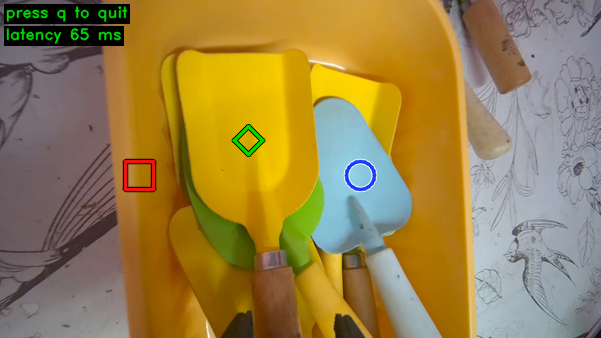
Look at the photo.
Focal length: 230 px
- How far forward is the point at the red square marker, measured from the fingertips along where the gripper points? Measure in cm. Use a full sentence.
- For the fingertips to be even with the point at the red square marker, the arm must advance 1.3 centimetres.
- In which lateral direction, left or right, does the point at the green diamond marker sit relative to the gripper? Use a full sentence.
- Aligning the TCP with the point at the green diamond marker requires a shift to the left.
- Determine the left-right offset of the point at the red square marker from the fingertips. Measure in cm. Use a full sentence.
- I need to move sideways to line up with the point at the red square marker, and the move is 5.5 centimetres left.
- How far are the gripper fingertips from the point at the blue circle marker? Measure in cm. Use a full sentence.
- The point at the blue circle marker lies roughly 9.2 centimetres from the fingertips.
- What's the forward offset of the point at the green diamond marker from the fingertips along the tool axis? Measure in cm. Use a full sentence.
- The axial distance from the jaws to the point at the green diamond marker is 6.2 centimetres.
